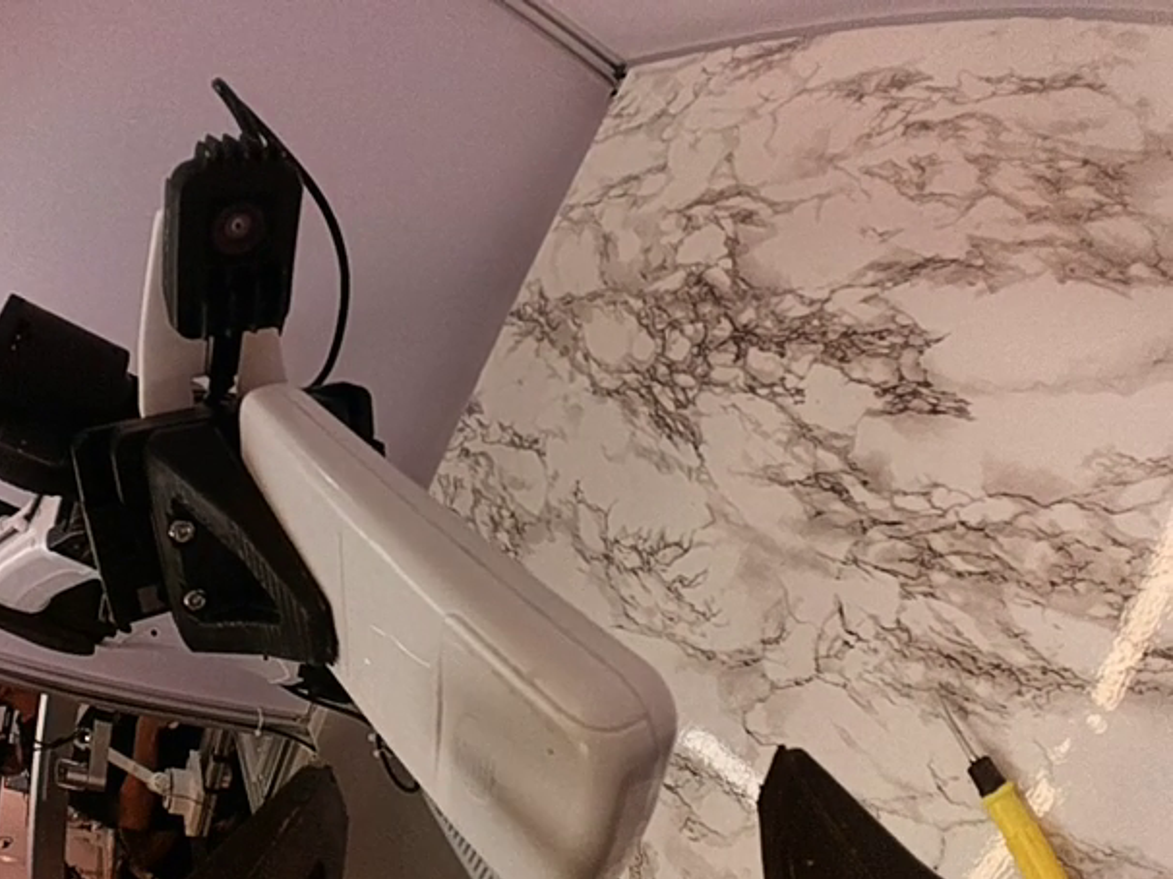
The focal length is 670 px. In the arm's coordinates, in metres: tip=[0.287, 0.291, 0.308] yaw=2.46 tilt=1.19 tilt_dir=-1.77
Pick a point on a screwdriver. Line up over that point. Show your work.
Screwdriver: at (1007, 808)
Going straight down, the gripper lands at: (553, 794)
Error right in the image ≈ 0.011 m
Error up in the image ≈ -0.033 m
Image right, in the arm's axes = (cos(yaw), sin(yaw)) = (cos(2.46), sin(2.46)) = (-0.777, 0.630)
Image up, in the arm's axes = (-sin(yaw), cos(yaw)) = (-0.630, -0.777)
Move = error right × image right + error up × image up = 0.011 × (-0.777, 0.630) + (-0.033) × (-0.630, -0.777) = (0.012, 0.033) m
Target = tip + move = (0.287, 0.291) + (0.012, 0.033) = (0.299, 0.324) m
Length of the move = √(0.012² + 0.033²) = 0.035 m
Lined up before moving (within 0.02 m)? 0.035 ≥ 0.02, so no
